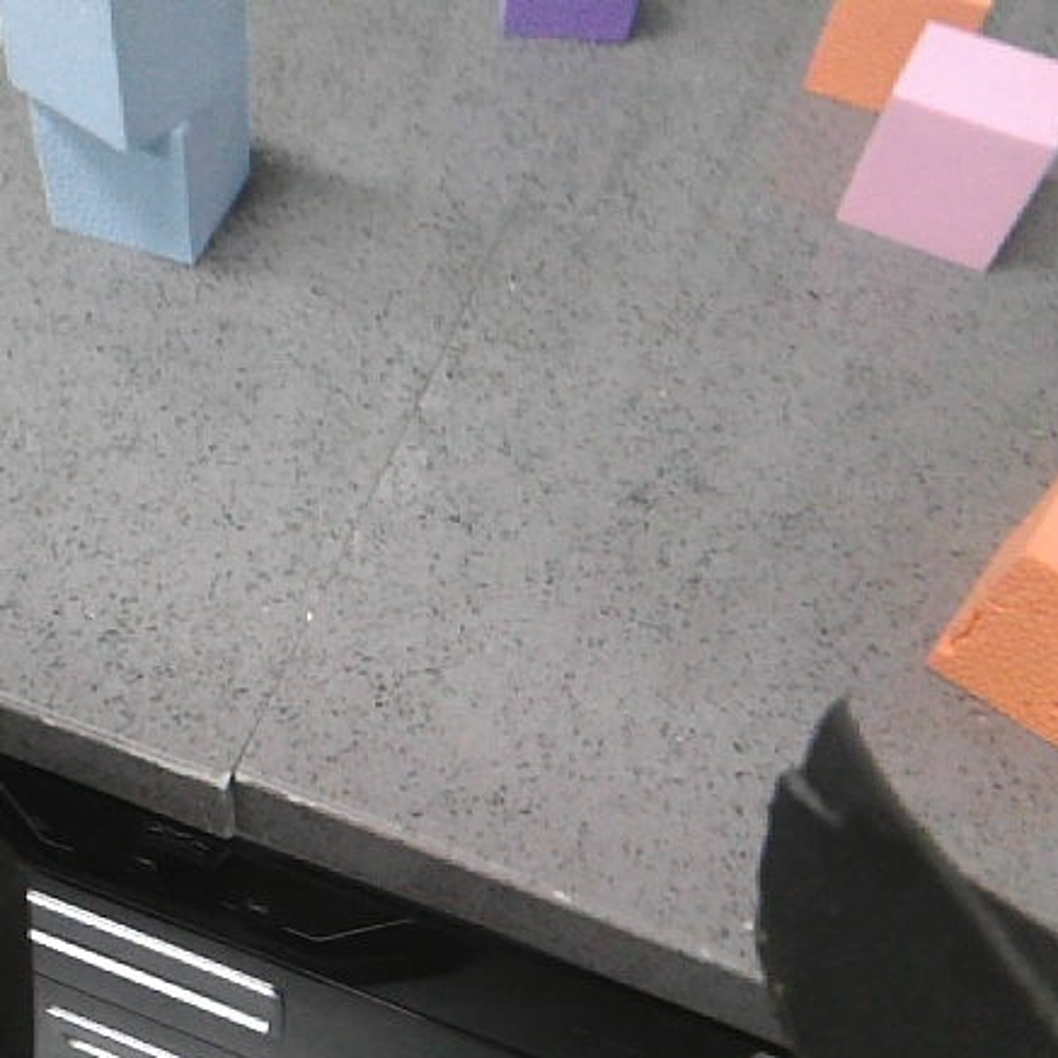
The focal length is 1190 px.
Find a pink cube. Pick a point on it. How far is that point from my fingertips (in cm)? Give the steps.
Where the fingertips would meet: pixel (391, 880), depth ≈ 11.7 cm
Pink cube: pixel (979, 115), depth ≈ 44.0 cm
Forward = object depth - fingertip depth = 44.0 - 11.7 = 32.3 cm
Right of the fingertips ≈ 22.3 cm
Down from the fingertips ≈ -19.2 cm
Distance = √(forward² + right² + down²) = √(32.3² + 22.3² + (-19.2)²) = 43.7 cm
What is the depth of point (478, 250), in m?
0.47
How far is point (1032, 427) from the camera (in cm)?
43.0
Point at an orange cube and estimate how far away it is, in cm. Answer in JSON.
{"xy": [865, 47], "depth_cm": 52.4}
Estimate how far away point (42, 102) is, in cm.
42.2
